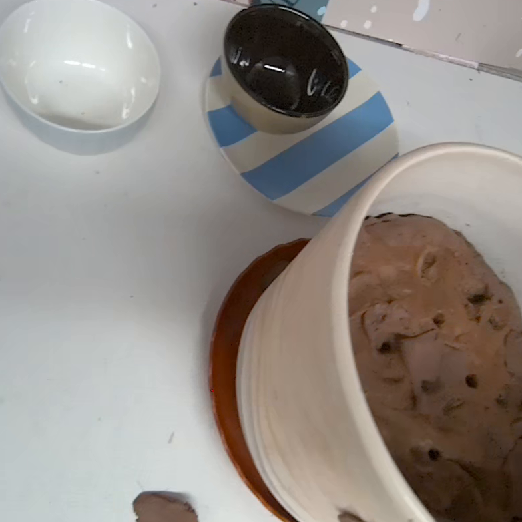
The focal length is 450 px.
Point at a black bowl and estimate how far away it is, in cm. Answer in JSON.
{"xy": [283, 56], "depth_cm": 41.4}
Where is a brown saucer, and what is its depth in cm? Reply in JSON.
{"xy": [230, 337], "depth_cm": 33.5}
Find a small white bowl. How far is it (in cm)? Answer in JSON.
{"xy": [75, 56], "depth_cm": 36.7}
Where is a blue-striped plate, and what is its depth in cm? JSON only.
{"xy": [310, 168], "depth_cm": 42.5}
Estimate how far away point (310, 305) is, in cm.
20.6
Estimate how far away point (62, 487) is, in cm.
29.0
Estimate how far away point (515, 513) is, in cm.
24.2
